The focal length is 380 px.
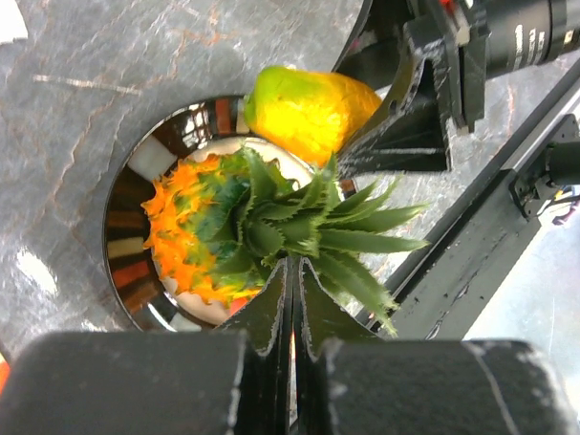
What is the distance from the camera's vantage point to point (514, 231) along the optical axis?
52.5 centimetres

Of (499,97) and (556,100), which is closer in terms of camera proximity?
(499,97)

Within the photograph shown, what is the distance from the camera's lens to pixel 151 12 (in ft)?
0.947

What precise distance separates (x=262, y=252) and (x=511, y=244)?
0.478 metres

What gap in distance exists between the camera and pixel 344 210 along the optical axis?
166 millimetres

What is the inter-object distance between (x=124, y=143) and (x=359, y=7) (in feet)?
0.895

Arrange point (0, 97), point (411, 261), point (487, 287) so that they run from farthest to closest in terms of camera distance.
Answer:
1. point (487, 287)
2. point (411, 261)
3. point (0, 97)

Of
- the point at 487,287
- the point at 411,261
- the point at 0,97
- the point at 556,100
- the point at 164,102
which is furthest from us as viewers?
the point at 556,100

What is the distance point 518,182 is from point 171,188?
1.611 ft

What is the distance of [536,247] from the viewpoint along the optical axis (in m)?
0.556

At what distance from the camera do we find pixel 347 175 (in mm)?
256

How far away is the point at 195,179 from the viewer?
221mm

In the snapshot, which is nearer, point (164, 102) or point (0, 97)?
point (0, 97)

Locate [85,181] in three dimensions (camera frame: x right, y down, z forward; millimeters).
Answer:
(-148, -26, 272)

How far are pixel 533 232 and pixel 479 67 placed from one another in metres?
0.465

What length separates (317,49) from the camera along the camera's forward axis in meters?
0.361

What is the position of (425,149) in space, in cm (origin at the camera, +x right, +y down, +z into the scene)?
(8.4, -4.2, 22.9)

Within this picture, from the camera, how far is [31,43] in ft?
0.832

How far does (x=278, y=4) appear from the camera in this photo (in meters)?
0.339

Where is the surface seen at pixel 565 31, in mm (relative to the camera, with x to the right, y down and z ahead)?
(137, -93, 182)

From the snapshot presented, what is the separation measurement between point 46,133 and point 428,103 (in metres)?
0.250

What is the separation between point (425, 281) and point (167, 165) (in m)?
0.323

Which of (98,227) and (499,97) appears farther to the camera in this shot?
(499,97)
